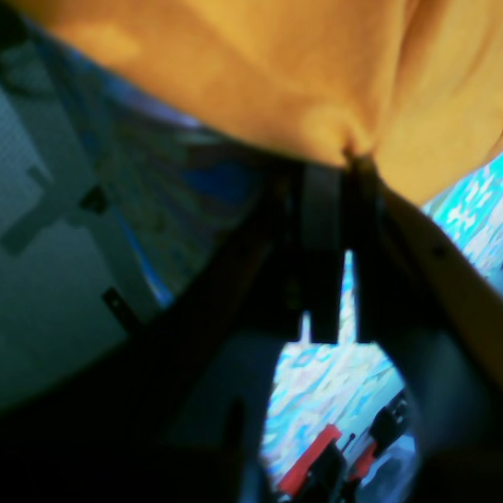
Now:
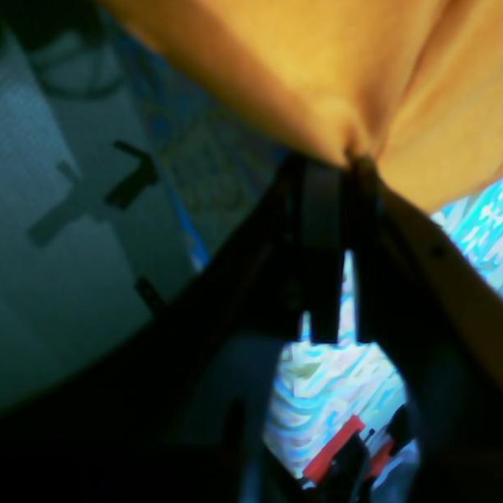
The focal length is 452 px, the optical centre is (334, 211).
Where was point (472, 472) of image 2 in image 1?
on the gripper
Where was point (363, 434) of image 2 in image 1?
[341, 442]
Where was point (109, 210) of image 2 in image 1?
[85, 214]
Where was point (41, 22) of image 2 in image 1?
[3, 23]
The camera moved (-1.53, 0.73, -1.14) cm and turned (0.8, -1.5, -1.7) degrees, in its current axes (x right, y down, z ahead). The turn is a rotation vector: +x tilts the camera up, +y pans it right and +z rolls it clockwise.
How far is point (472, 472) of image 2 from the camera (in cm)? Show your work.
Match in image 1: it moves with the camera, so can't triangulate
Estimated depth ≈ 3.9 cm
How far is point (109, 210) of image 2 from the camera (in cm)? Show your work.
Match in image 1: (85, 214)
Lens distortion: small
Without the rotation = (85, 214) rotated by (-0.8, 1.5, 1.7) degrees = (100, 213)
Shift in x = 100 - 109 = -9 px, too small to triangulate
Estimated depth ≈ 101.4 cm
